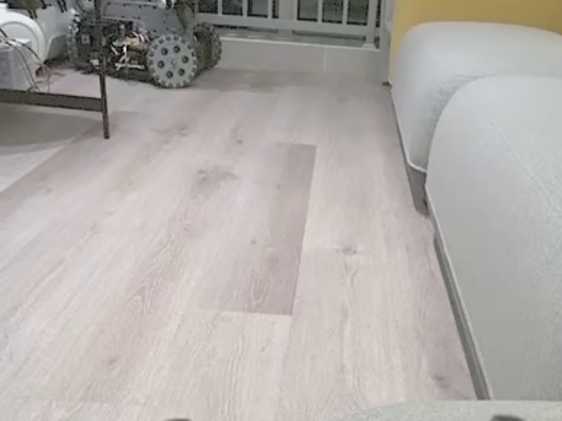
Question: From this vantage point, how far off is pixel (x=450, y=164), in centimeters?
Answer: 131.8 centimeters

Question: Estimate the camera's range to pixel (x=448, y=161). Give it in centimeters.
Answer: 132.4 centimeters

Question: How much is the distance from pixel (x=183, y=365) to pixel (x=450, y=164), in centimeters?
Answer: 60.3 centimeters

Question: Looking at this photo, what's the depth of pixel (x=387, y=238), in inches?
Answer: 61.7 inches

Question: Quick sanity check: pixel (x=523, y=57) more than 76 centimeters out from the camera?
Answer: Yes

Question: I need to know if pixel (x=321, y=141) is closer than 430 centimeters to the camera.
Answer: Yes

